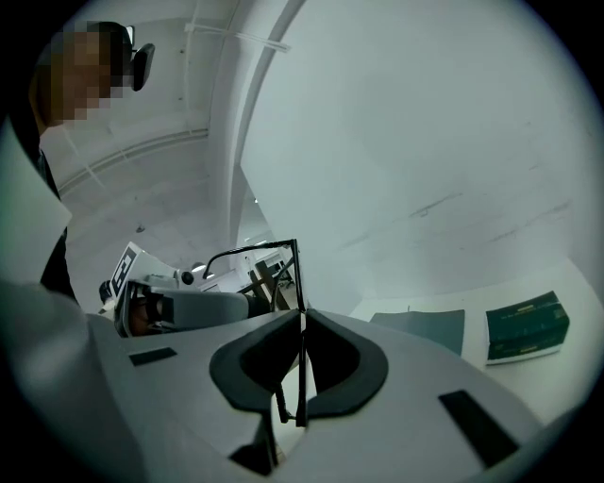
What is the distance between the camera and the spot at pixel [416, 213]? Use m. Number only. 0.36
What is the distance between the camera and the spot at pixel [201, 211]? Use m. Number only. 3.65
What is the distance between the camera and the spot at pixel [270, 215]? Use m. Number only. 1.15
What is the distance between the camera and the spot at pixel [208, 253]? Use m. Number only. 5.00
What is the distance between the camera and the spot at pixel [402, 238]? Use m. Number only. 0.43
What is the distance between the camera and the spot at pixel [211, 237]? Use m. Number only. 4.70
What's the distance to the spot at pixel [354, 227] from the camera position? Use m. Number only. 0.57
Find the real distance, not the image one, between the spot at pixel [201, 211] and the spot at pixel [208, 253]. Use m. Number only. 2.06
